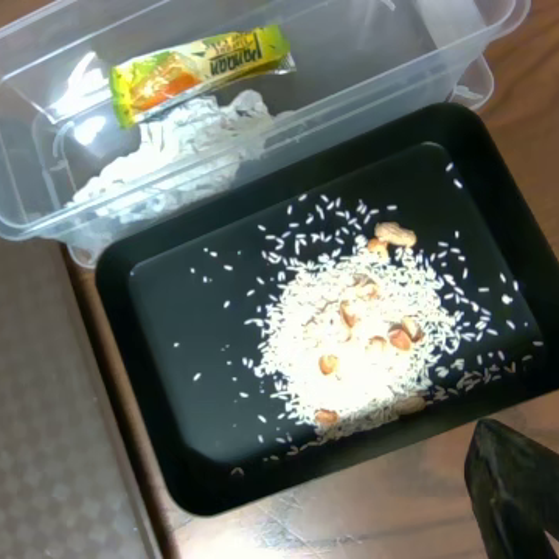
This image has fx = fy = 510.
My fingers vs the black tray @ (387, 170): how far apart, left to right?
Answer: I'd say 123 millimeters to the right.
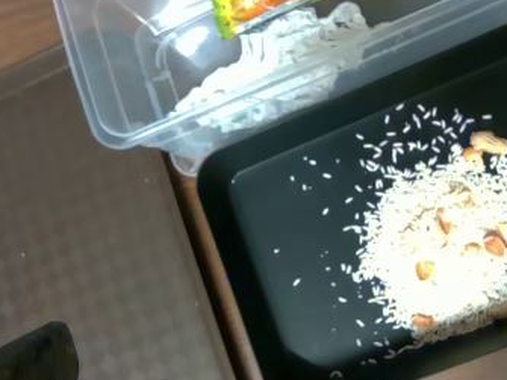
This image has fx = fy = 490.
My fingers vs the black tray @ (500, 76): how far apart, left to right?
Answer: I'd say 135 millimeters to the right.
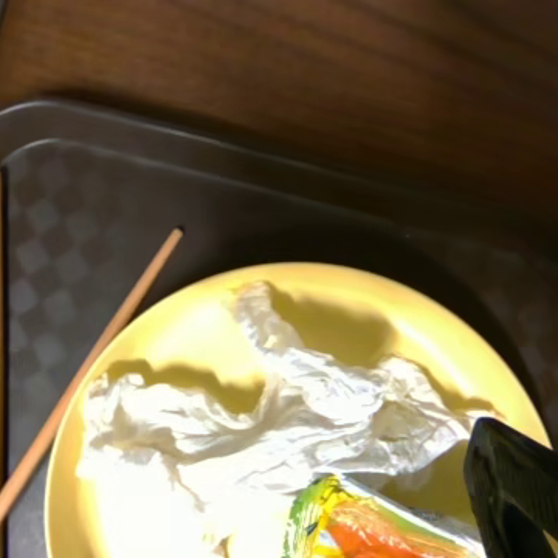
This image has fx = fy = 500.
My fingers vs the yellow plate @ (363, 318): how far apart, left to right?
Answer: I'd say 58 millimeters to the right.
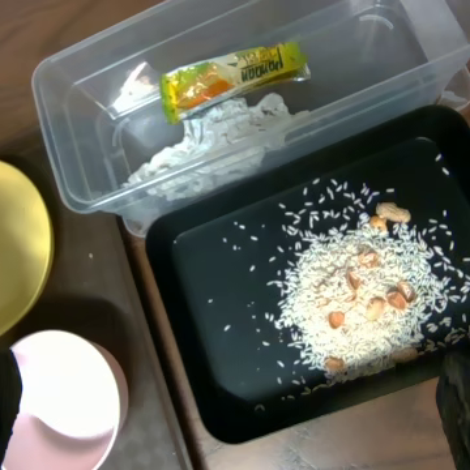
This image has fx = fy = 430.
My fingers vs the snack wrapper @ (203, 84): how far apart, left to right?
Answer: I'd say 20 millimeters to the left.
